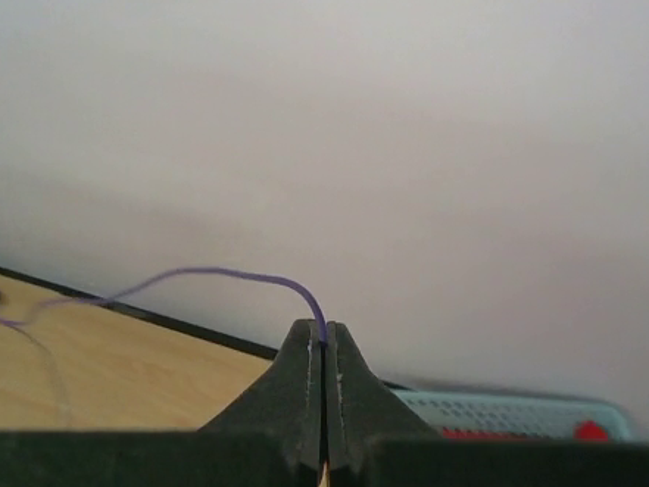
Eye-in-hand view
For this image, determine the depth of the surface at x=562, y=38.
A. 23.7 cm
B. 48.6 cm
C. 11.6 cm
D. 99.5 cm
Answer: B. 48.6 cm
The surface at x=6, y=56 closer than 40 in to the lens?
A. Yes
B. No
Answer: A. Yes
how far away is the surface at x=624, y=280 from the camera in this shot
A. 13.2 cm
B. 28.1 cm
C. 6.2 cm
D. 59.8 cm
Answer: D. 59.8 cm
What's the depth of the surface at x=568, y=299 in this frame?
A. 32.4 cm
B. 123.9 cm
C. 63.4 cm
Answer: C. 63.4 cm
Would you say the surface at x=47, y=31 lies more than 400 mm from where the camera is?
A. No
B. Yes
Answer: B. Yes
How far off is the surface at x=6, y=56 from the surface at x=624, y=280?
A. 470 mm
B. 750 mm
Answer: B. 750 mm
